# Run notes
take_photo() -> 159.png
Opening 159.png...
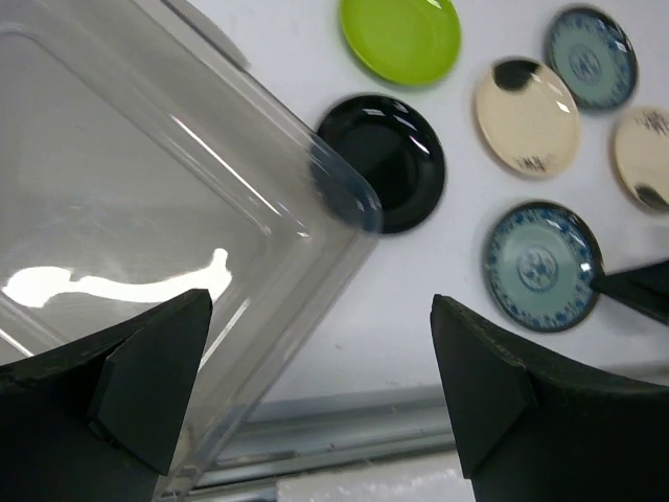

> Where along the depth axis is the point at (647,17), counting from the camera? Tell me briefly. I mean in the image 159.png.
Roughly 60.5 centimetres from the viewpoint.
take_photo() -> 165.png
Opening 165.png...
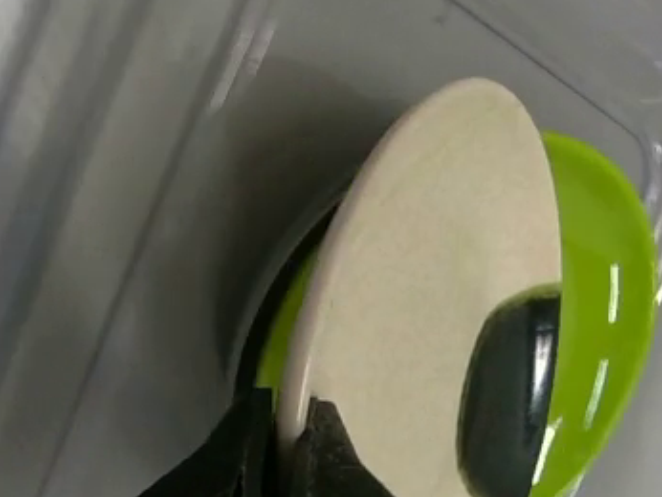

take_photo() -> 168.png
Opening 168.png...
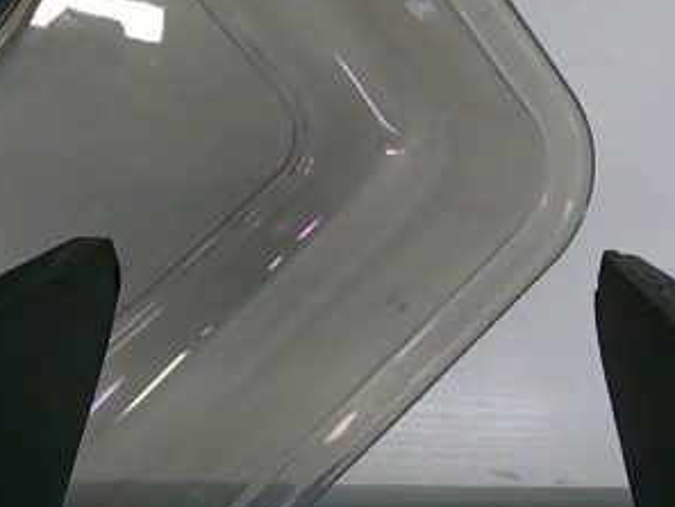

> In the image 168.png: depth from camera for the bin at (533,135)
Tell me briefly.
The bin at (533,135) sits about 30.5 centimetres away.
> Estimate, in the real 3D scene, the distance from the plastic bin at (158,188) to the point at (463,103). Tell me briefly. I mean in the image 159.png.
Looks like 35.1 centimetres.
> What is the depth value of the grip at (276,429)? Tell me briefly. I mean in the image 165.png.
The grip at (276,429) sits about 11.9 centimetres away.
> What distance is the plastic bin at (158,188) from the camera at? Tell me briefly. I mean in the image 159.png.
About 36.6 centimetres from the camera.
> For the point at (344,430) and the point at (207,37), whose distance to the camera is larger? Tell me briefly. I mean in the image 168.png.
Looks like the point at (207,37).
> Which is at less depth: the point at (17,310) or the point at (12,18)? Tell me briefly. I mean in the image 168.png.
The point at (17,310), I think.
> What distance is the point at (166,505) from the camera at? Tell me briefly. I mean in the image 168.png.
Roughly 38.3 centimetres from the viewpoint.
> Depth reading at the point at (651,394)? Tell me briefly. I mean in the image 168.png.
Around 11.8 centimetres.
